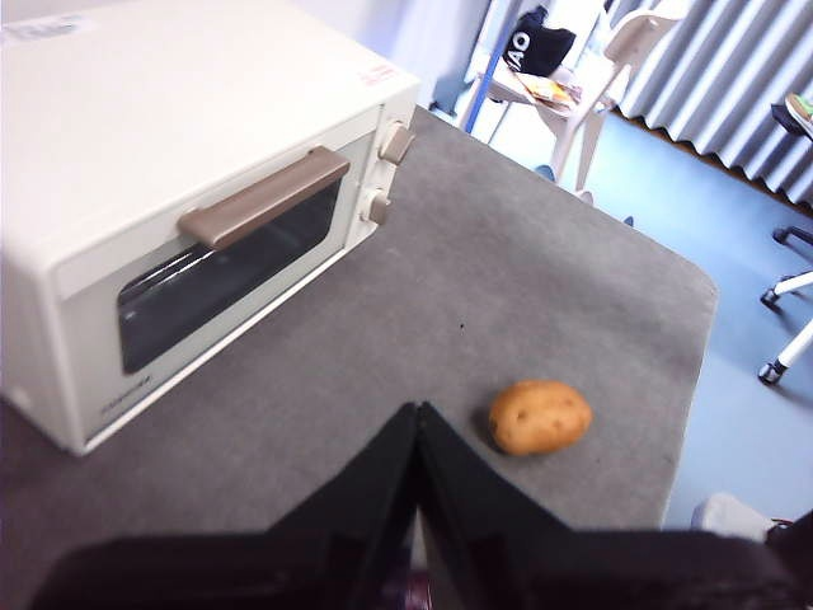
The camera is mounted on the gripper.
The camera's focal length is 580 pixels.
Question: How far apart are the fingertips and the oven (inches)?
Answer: 10.2

